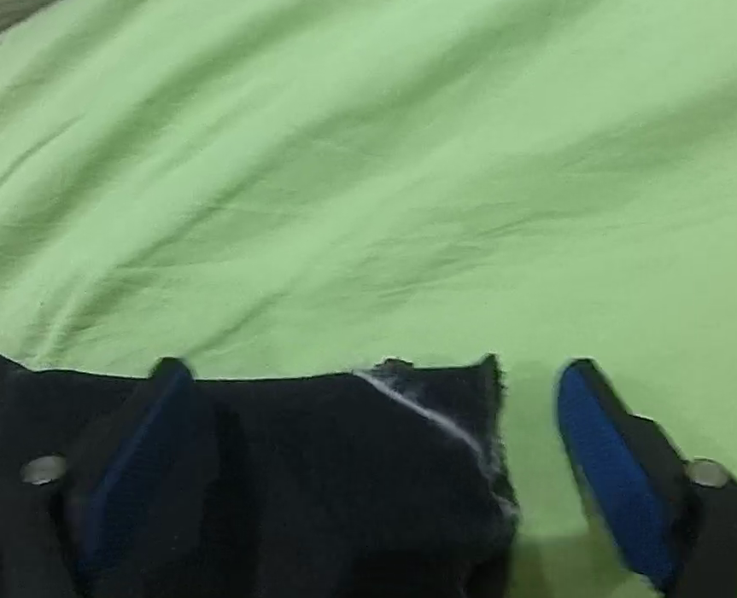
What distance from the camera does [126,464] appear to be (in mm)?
83

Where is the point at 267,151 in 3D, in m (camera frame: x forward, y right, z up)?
(0.185, -0.037, 0.053)

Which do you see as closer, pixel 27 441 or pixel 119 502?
pixel 119 502

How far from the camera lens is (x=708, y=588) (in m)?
0.052

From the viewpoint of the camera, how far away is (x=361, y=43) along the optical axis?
0.602 feet

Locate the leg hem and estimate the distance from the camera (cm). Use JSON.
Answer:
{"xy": [449, 420], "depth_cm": 12.9}

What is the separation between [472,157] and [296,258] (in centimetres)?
6.4

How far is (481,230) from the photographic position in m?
0.149

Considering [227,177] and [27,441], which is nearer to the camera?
[27,441]

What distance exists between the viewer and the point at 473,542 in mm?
114

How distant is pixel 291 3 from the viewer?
202 mm

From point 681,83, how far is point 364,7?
0.124m

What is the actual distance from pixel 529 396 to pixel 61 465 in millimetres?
106

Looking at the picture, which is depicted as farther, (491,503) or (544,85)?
(544,85)

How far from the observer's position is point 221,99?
0.202 metres

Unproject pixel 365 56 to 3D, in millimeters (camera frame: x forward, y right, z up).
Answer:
(181, -1, 88)

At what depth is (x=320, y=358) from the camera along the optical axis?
153 millimetres

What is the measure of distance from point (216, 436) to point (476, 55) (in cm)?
14.7
